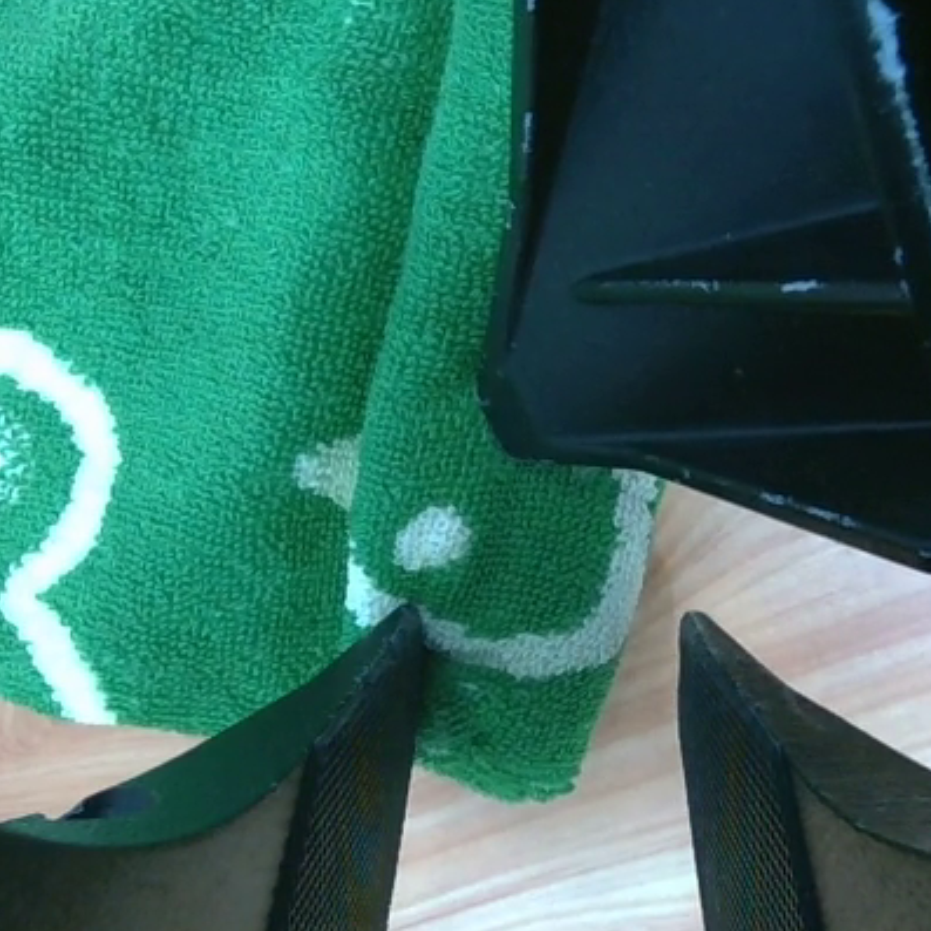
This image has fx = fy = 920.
[request] Estimate the straight-line distance from the gripper tips to the green cloth at (146, 254).
[reply] Approx. 0.086m
